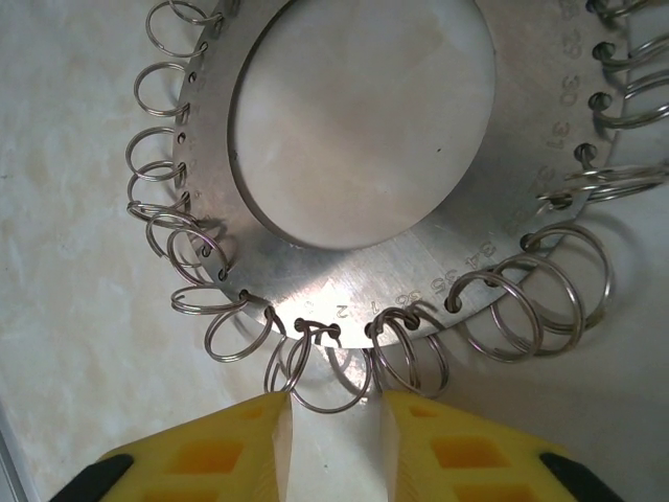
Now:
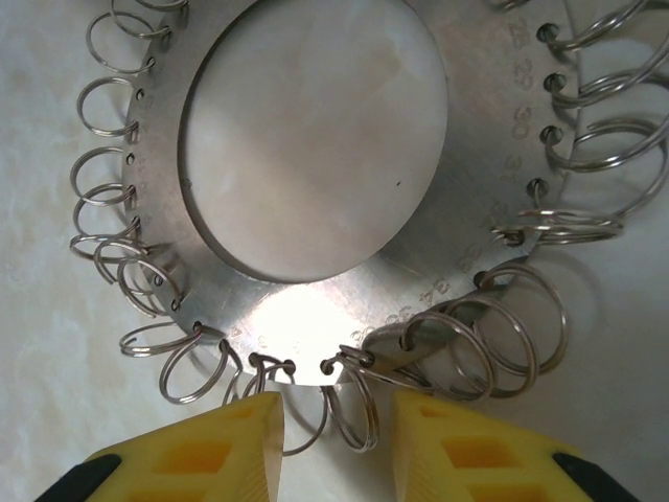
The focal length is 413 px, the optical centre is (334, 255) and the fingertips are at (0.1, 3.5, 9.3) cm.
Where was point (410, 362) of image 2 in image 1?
[455, 323]
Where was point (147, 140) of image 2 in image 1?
[198, 120]
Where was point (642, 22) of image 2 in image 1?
out of view
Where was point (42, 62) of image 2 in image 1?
[98, 46]
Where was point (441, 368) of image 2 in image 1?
[486, 329]
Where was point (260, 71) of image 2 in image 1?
[309, 50]
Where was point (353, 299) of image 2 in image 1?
[399, 264]
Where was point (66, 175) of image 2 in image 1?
[119, 150]
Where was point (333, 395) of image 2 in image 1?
[377, 356]
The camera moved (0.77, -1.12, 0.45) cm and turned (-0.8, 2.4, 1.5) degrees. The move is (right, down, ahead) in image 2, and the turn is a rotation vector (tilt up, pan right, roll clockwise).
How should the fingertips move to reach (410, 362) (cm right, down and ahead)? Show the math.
Same point in image 1: (455, 323)
Lens distortion: small
Without the rotation = (455, 323) rotated by (0.8, -2.4, -1.5) degrees = (438, 313)
Shift in y = 313 - 362 = -49 px
Pixels from centre = 313 - 255 = 58 px
Depth = (focal length * move down - pixels from centre * move ahead) / shift = (413 * (-1.12) - 58 * 0.45) / (-49) = (-462.56 - 26.1) / (-49) = -488.66 / (-49) = 10.0 cm
Right of the camera = (x - centre x) * depth / focal length = (410 - 334) * 10.0 / 413 = 1.8 cm
Down from the camera = (y - centre y) * depth / focal length = (362 - 255) * 10.0 / 413 = 2.6 cm
Offset = (right, down, depth) - fingertips = (1.8, 2.6, 10.0) - (0.1, 3.5, 9.3) = (1.7, -0.9, 0.7) cm
Between the fingers? maybe
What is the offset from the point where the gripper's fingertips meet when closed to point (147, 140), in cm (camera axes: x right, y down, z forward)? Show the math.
Same point in image 1: (198, 120)
Lens distortion: small
Without the rotation = (198, 120) rotated by (0.8, -2.4, -1.5) degrees = (174, 115)
Shift in x = 174 - 147 = 27 px
Pixels from centre = 174 - 334 = -160 px
Depth = (focal length * move right - pixels from centre * move ahead) / shift = (413 * 0.77 - (-160) * 0.45) / 27 = (318.01 - (-72)) / 27 = 390.01 / 27 = 14.4 cm
Right of the camera = (x - centre x) * depth / focal length = (147 - 334) * 14.4 / 413 = -6.5 cm
Down from the camera = (y - centre y) * depth / focal length = (140 - 255) * 14.4 / 413 = -4.0 cm
Offset = (right, down, depth) - fingertips = (-6.5, -4.0, 14.4) - (0.1, 3.5, 9.3) = (-6.6, -7.5, 5.1) cm
Between the fingers? no
